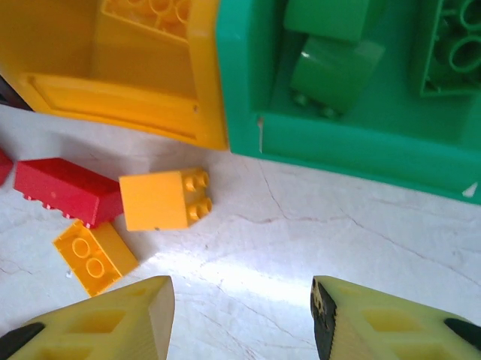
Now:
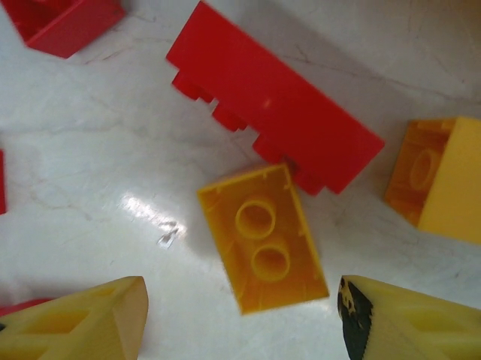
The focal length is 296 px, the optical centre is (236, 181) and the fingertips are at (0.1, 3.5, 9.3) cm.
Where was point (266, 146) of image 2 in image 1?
[65, 212]
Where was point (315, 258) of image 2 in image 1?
[109, 259]
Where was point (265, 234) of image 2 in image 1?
[87, 253]
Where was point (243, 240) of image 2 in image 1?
[80, 259]
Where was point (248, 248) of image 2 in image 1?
[84, 263]
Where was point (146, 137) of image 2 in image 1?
[43, 220]
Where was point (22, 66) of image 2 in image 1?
out of view
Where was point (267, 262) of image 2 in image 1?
[97, 267]
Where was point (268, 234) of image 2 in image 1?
[89, 253]
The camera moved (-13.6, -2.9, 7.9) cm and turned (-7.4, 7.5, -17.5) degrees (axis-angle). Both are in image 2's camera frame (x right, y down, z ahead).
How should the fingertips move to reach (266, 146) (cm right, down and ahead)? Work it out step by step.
In image 1: (65, 212)
Lens distortion: small
Without the rotation = (65, 212) rotated by (7.4, -7.5, 17.5) degrees = (12, 111)
Parallax in x = 12 - 266 = -254 px
Pixels from centre = 12 - 236 = -224 px
Depth = (focal length × move right - pixels from centre × move ahead) / parallax = (296 × (-13.6) - (-224) × 7.9) / (-254) = (-4025.6 - (-1769.6)) / (-254) = -2256 / (-254) = 8.9 cm
Right of the camera = (x - centre x) × depth / focal length = (266 - 236) × 8.9 / 296 = 0.9 cm
Down from the camera = (y - centre y) × depth / focal length = (146 - 181) × 8.9 / 296 = -1.1 cm
From the fingertips = (right, down, depth) - fingertips = (0.9, -1.1, 8.9) - (0.1, 3.5, 9.3) = (0.8, -4.6, -0.4) cm
Would closing now pinch that exact spot? no
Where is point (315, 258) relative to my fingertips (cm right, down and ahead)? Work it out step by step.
In image 1: (109, 259)
Lens distortion: small
Without the rotation = (109, 259) rotated by (7.4, -7.5, 17.5) degrees = (50, 174)
Parallax in x = 50 - 315 = -265 px
Pixels from centre = 50 - 236 = -186 px
Depth = (focal length × move right - pixels from centre × move ahead) / parallax = (296 × (-13.6) - (-186) × 7.9) / (-265) = (-4025.6 - (-1469.4)) / (-265) = -2556.2 / (-265) = 9.6 cm
Right of the camera = (x - centre x) × depth / focal length = (315 - 236) × 9.6 / 296 = 2.6 cm
Down from the camera = (y - centre y) × depth / focal length = (258 - 181) × 9.6 / 296 = 2.5 cm
From the fingertips = (right, down, depth) - fingertips = (2.6, 2.5, 9.6) - (0.1, 3.5, 9.3) = (2.5, -1.0, 0.3) cm
Would closing now pinch that exact spot? maybe
